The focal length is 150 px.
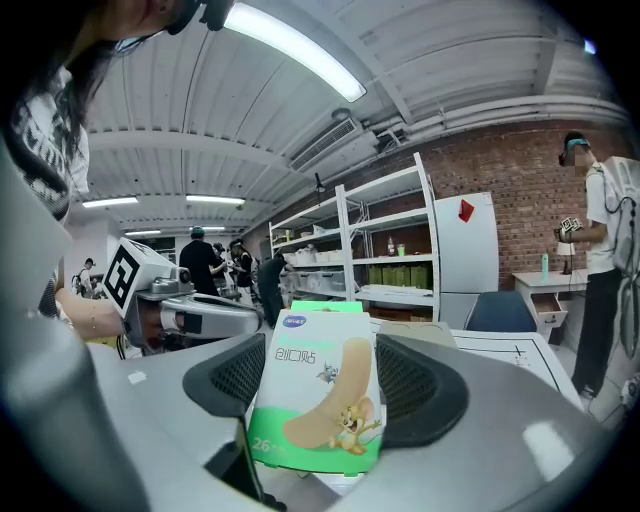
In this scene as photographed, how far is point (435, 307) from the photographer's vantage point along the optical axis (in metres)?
1.170

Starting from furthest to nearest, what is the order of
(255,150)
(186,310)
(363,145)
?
1. (255,150)
2. (363,145)
3. (186,310)

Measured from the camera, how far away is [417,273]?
148.9 centimetres

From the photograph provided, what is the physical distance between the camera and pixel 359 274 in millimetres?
2171

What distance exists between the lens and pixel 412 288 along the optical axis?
58.82 inches

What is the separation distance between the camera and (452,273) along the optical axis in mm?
1102

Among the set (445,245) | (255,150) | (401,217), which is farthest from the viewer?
(255,150)

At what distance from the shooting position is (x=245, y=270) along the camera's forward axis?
8.332 feet

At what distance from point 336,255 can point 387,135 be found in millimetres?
1805

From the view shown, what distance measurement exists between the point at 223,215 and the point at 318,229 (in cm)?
422.6

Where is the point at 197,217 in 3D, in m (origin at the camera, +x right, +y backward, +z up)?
(-4.163, -4.235, 1.451)

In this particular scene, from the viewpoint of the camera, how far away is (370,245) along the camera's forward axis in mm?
2259

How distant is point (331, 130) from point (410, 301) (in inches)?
87.60

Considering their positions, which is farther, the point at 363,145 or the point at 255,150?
the point at 255,150

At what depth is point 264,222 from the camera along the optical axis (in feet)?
15.818

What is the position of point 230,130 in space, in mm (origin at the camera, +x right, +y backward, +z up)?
(-1197, -1482, 1741)

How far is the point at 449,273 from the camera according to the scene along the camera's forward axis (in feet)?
3.676

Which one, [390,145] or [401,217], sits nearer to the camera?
[401,217]

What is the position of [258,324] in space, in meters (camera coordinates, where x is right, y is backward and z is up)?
(-0.067, -0.151, -0.070)

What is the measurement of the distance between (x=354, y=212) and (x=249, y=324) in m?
2.504

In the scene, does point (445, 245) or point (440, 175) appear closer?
point (445, 245)

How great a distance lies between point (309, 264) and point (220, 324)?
2.303 m

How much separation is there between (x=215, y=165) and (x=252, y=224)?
11.124ft
